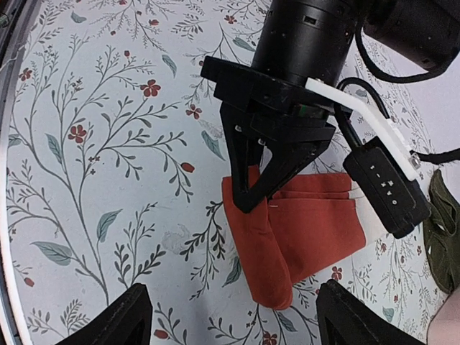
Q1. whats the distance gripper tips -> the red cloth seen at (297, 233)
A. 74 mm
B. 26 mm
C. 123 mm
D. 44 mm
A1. C

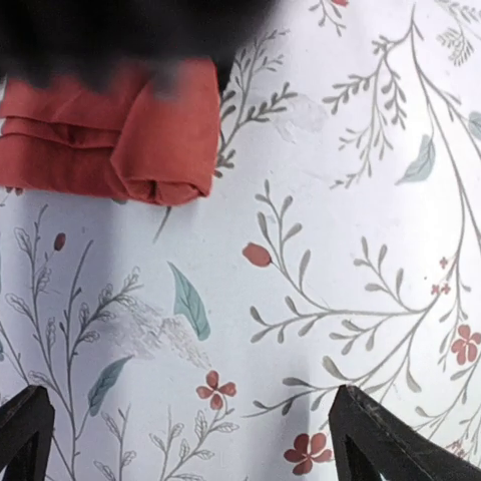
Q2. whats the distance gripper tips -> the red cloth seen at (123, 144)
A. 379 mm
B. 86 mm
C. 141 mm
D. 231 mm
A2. B

